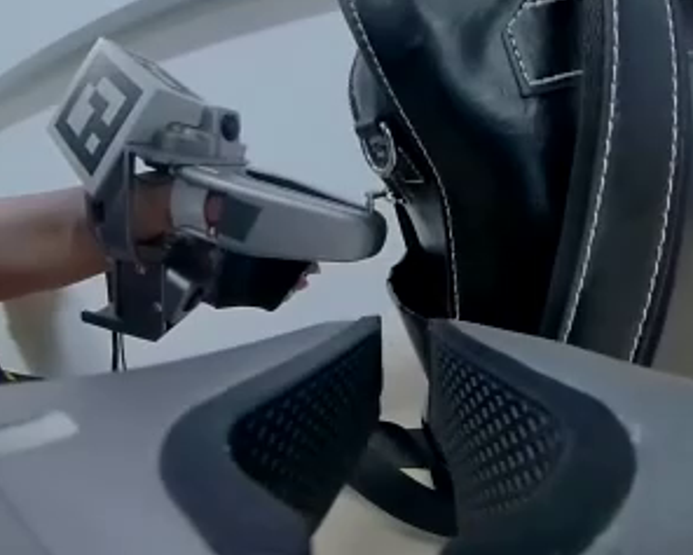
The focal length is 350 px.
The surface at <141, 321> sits 20.5cm from the camera.
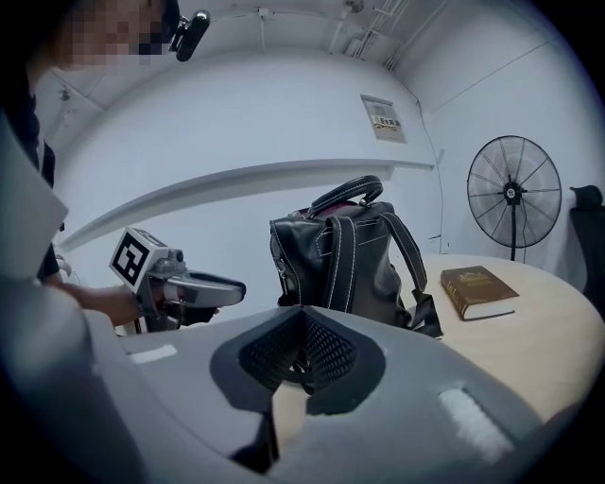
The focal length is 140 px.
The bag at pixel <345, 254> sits 14.3cm from the camera.
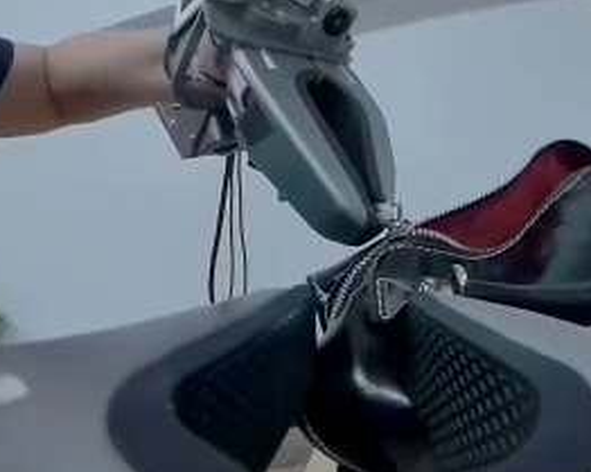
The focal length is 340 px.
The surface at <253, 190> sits 100.4cm from the camera.
